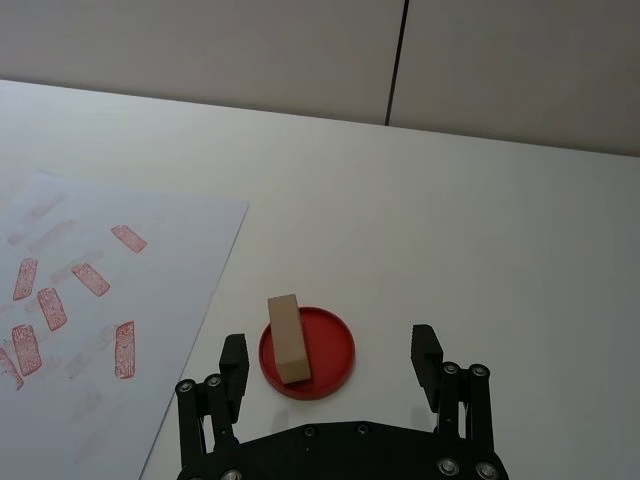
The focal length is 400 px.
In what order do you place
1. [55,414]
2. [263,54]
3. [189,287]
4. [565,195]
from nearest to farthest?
[55,414] < [189,287] < [565,195] < [263,54]

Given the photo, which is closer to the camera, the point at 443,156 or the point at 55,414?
the point at 55,414

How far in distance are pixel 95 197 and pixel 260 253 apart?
0.172 meters

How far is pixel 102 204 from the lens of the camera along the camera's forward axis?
1.180 feet

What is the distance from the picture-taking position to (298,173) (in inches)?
15.67

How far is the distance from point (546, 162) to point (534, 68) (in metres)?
0.098

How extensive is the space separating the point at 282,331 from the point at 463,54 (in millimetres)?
329

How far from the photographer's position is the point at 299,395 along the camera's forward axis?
0.799ft

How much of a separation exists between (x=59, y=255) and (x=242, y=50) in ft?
0.912

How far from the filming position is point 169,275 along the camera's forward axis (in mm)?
311

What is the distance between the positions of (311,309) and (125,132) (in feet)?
1.010

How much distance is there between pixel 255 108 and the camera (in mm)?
480

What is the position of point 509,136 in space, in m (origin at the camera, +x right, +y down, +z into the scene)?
(0.217, -0.118, 0.445)

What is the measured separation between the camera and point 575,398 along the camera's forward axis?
0.258 meters

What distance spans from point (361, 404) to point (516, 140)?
14.00 inches

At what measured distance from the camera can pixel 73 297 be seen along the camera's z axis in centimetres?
29.3

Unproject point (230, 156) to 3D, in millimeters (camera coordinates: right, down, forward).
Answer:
(-92, -88, 413)

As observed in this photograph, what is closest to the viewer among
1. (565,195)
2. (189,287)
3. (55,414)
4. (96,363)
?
(55,414)

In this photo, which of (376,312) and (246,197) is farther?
(246,197)

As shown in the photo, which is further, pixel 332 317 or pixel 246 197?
pixel 246 197

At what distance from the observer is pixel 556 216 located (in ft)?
1.220

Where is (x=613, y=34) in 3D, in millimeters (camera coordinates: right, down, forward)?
(267, -186, 353)

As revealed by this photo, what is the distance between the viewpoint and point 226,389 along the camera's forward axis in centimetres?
14.5
